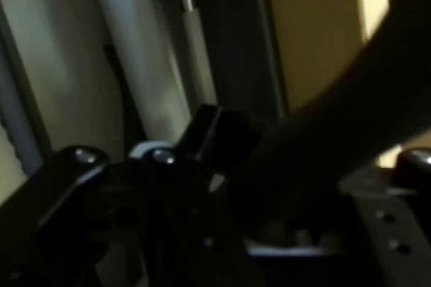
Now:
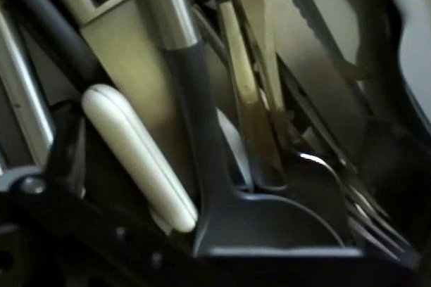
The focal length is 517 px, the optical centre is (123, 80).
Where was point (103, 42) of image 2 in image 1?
out of view
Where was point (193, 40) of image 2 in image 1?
out of view
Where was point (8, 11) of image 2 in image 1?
out of view
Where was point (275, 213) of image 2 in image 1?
out of view
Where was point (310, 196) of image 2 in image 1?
out of view
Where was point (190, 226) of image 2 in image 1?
out of view
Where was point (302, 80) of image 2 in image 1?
out of view
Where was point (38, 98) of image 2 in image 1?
out of view
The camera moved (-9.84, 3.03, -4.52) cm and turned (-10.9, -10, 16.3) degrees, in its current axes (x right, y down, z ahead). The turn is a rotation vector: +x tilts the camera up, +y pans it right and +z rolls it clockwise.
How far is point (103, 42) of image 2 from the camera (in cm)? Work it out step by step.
Same point in image 1: out of view, so can't triangulate
Estimated depth ≈ 24.2 cm
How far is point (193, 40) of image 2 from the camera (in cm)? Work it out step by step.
Same point in image 1: out of view, so can't triangulate
Estimated depth ≈ 22.7 cm
